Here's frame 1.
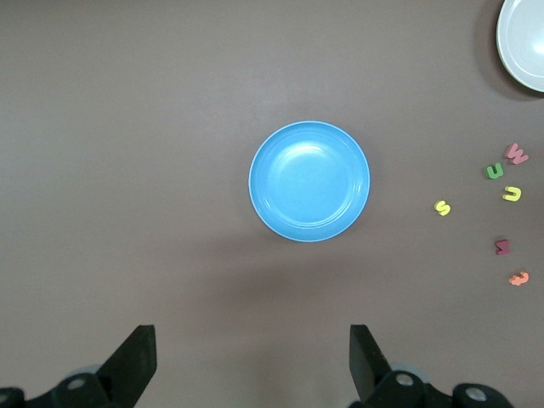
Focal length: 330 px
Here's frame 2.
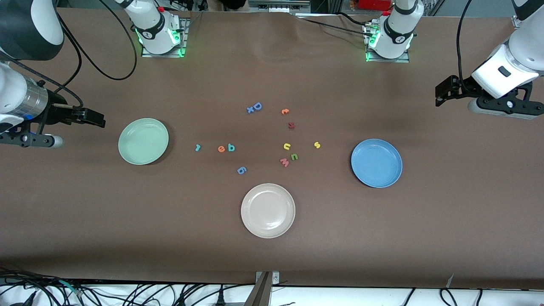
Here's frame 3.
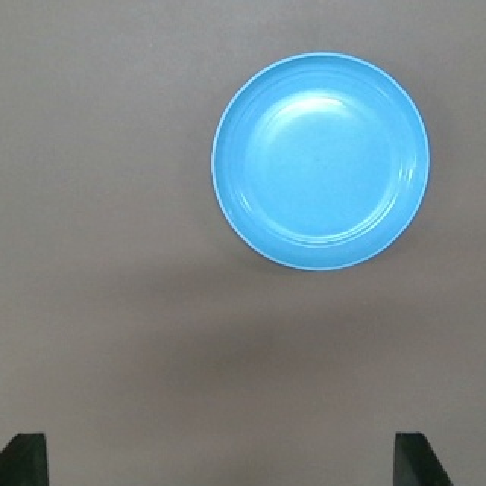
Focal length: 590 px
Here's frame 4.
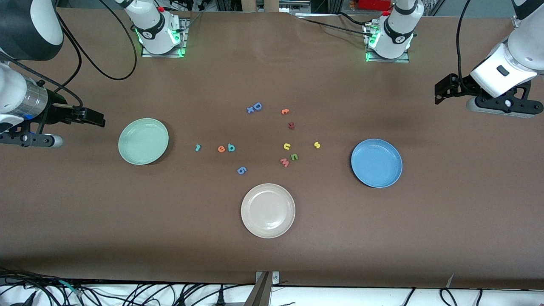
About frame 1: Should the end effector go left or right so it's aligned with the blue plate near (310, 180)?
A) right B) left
A)
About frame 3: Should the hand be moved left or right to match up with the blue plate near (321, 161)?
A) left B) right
B)
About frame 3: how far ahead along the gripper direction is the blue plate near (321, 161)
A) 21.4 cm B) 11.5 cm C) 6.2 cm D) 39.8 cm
D)
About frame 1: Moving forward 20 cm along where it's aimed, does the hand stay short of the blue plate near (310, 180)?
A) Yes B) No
A)
